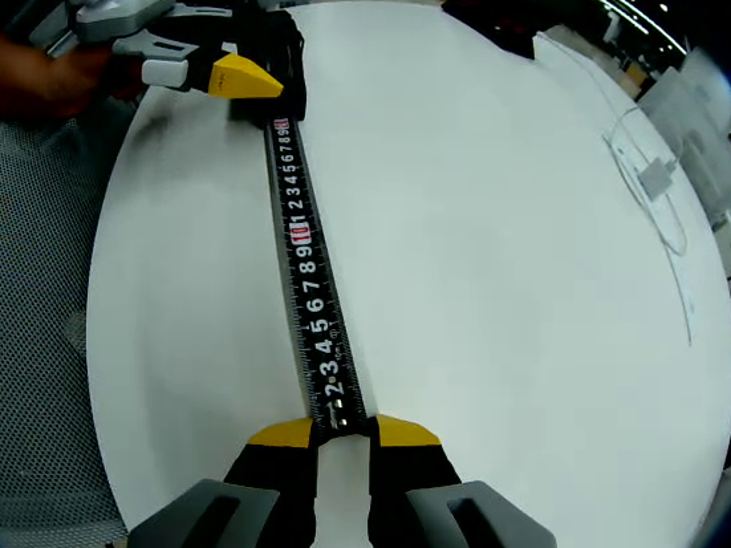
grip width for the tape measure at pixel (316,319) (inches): 0.9
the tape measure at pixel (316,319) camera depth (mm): 125
